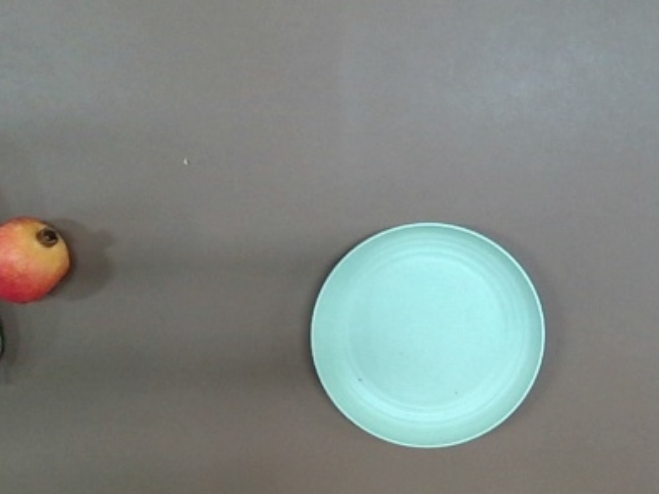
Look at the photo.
Can I get the width of the plate? Reply in plain English.

22.4 centimetres or so.

How far do you reckon the plate at x=426, y=330 is from the fruit at x=20, y=260? Reply in plain English.

I get 37.3 centimetres.

